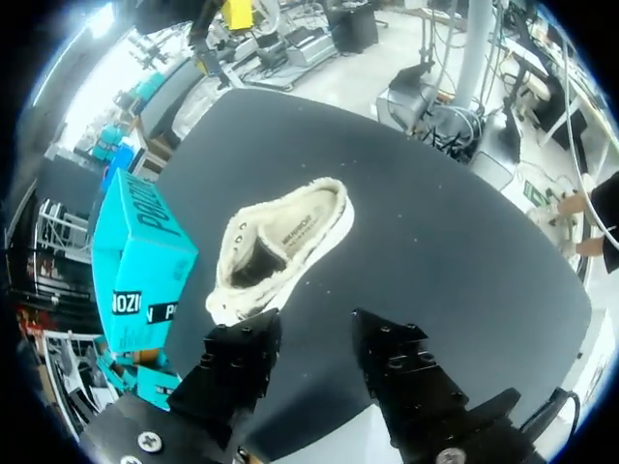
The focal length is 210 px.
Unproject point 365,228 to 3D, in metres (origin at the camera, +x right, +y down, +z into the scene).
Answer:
(0.066, -0.013, 0.269)

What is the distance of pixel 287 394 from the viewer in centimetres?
24.8

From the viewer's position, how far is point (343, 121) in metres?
0.32

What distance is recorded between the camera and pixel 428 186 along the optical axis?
253mm

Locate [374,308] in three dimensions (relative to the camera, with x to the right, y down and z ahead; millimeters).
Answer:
(75, 90, 244)

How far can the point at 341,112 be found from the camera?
32.7 centimetres

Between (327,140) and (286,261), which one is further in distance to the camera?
(327,140)

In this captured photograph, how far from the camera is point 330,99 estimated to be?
1.31 m

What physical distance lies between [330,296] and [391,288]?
0.08m

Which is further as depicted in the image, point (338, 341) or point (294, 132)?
point (294, 132)

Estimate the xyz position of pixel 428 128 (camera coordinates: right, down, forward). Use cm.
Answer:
(56.1, -54.8, 79.4)

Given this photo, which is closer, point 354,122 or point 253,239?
point 253,239

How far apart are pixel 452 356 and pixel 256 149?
479mm

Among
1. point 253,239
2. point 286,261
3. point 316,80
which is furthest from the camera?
point 316,80

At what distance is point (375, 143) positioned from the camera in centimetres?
29.2

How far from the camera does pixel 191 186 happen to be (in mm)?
410

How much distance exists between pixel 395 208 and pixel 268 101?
1.286ft

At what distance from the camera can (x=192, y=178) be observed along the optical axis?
0.42 meters

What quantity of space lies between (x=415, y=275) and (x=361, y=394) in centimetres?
18.3

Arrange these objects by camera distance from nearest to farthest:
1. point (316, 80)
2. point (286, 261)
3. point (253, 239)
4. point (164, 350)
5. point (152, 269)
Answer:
1. point (286, 261)
2. point (253, 239)
3. point (152, 269)
4. point (164, 350)
5. point (316, 80)

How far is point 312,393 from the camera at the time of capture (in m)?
0.24

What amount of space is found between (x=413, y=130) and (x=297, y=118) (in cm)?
82.3

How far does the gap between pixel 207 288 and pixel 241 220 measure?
0.20 m
